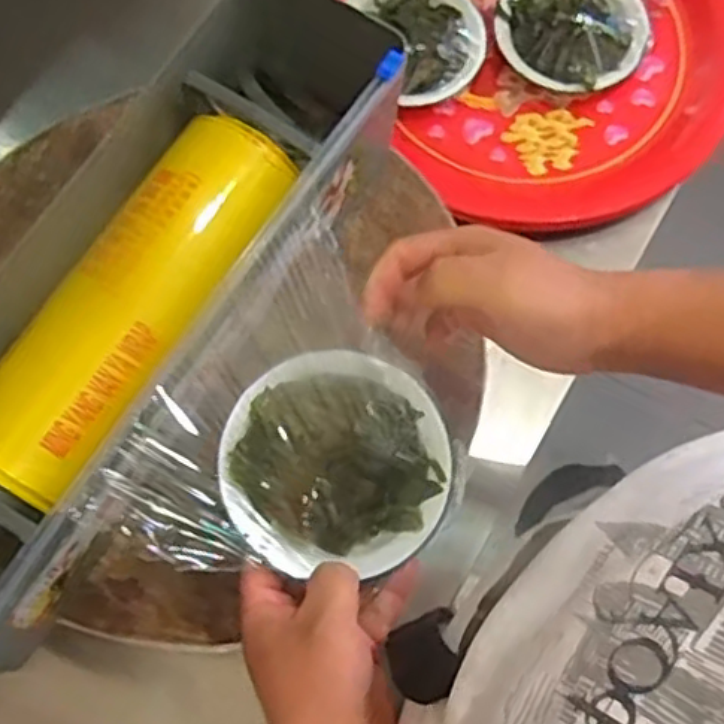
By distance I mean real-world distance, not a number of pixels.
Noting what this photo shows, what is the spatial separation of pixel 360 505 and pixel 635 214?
0.42 meters

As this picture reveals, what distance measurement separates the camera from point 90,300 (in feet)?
1.77

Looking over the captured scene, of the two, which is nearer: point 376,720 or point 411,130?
point 376,720

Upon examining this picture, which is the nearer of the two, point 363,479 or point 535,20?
point 363,479

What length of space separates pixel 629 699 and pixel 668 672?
1.5cm

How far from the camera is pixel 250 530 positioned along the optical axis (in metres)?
0.49

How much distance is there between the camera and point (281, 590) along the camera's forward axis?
1.606ft

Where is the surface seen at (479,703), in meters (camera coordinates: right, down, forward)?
(0.046, 0.133, 0.331)

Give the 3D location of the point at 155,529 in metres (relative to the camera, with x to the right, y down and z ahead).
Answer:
(-0.116, 0.094, 0.480)

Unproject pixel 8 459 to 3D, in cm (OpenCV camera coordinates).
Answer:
(-20.7, 5.7, 50.2)

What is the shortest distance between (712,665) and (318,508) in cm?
26.1

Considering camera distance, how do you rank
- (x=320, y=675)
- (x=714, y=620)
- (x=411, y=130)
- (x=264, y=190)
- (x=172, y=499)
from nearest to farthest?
(x=714, y=620)
(x=320, y=675)
(x=172, y=499)
(x=264, y=190)
(x=411, y=130)

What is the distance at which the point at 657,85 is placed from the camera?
80.0 cm

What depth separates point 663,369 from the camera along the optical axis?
18.63 inches

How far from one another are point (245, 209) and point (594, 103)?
1.256ft

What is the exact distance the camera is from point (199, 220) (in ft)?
1.81

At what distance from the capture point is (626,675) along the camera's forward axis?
0.27 m

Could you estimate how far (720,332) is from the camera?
0.46 meters

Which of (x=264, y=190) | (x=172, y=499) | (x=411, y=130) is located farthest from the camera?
(x=411, y=130)

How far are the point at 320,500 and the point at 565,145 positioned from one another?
442 millimetres

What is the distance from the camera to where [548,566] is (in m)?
0.36

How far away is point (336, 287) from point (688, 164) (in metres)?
0.41

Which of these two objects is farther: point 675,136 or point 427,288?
point 675,136
